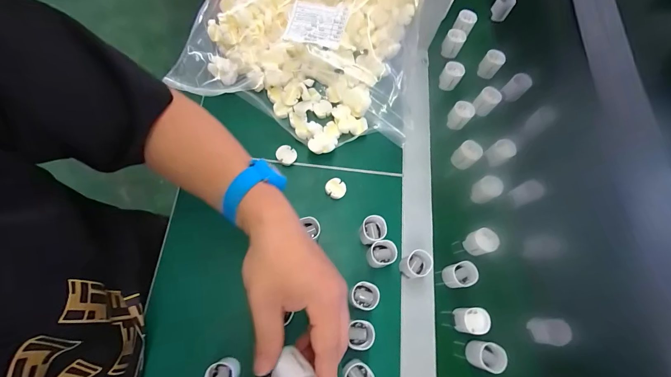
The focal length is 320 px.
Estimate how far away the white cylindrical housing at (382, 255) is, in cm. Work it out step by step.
Endpoints: (366, 254), (397, 254)
Actual size ≈ 3.8 cm
Apparent size = 397 - 366 = 31 px
Distance from the camera = focal length · actual size / apparent size = 320 · 3.8 / 31 = 39.2 cm
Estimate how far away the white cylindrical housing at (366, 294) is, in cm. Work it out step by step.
Endpoints: (350, 296), (380, 296)
Actual size ≈ 3.5 cm
Apparent size = 380 - 350 = 30 px
Distance from the camera = focal length · actual size / apparent size = 320 · 3.5 / 30 = 37.3 cm
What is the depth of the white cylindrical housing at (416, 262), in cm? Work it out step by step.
Endpoints: (399, 263), (433, 263)
Actual size ≈ 4.1 cm
Apparent size = 433 - 399 = 34 px
Distance from the camera = focal length · actual size / apparent size = 320 · 4.1 / 34 = 38.6 cm
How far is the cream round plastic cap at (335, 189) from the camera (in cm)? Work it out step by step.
Endpoints: (324, 188), (346, 188)
Actual size ≈ 2.9 cm
Apparent size = 346 - 324 = 22 px
Distance from the camera = focal length · actual size / apparent size = 320 · 2.9 / 22 = 42.2 cm
